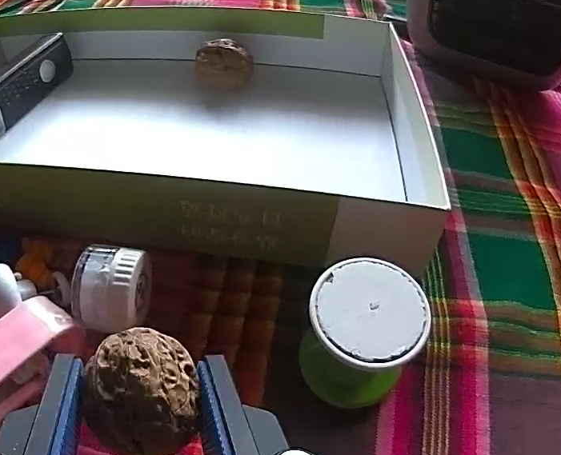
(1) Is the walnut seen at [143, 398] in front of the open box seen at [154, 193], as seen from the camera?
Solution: yes
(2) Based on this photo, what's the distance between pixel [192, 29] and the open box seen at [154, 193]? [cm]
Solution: roughly 14.4 cm
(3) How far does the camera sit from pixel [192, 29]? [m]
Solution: 0.257 m or so.
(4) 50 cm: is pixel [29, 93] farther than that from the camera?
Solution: no
